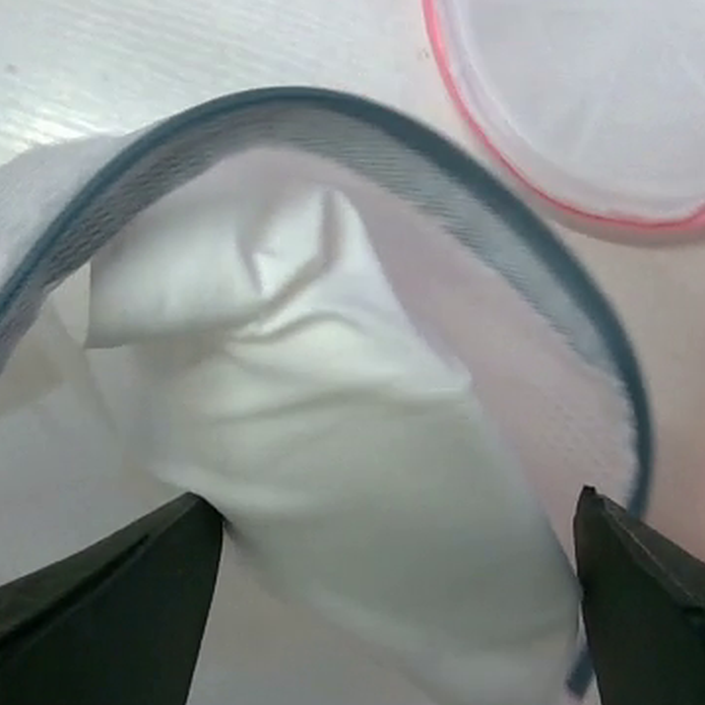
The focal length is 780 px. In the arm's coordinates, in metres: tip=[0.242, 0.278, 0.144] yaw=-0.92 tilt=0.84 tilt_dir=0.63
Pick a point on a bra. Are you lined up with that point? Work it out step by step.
Bra: at (349, 410)
Where the gripper would land, going straight down: (394, 512)
Offset right in the image ≈ -0.008 m
Offset up in the image ≈ 0.020 m
Image right, in the arm's axes = (cos(yaw), sin(yaw)) = (cos(-0.92), sin(-0.92)) = (0.606, -0.796)
Image up, in the arm's axes = (-sin(yaw), cos(yaw)) = (0.796, 0.606)
Move = offset right × image right + offset up × image up = -0.008 × (0.606, -0.796) + 0.020 × (0.796, 0.606) = (0.011, 0.018) m
Goal = tip + move = (0.242, 0.278) + (0.011, 0.018) = (0.253, 0.296) m
Distance to move = √(0.011² + 0.018²) = 0.021 m
Lined up (within 0.02 m)? 0.021 ≥ 0.02, so no
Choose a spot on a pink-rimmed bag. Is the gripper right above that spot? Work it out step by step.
Pink-rimmed bag: at (662, 65)
Where the gripper would land, going straight down: (394, 512)
Offset right in the image ≈ 0.091 m
Offset up in the image ≈ 0.137 m
Image right, in the arm's axes = (cos(yaw), sin(yaw)) = (cos(-0.92), sin(-0.92)) = (0.606, -0.796)
Image up, in the arm's axes = (-sin(yaw), cos(yaw)) = (0.796, 0.606)
Move = offset right × image right + offset up × image up = 0.091 × (0.606, -0.796) + 0.137 × (0.796, 0.606) = (0.164, 0.011) m
Goal = tip + move = (0.242, 0.278) + (0.164, 0.011) = (0.406, 0.289) m
Distance to move = √(0.164² + 0.011²) = 0.164 m
Lined up (within 0.02 m)? 0.164 ≥ 0.02, so no
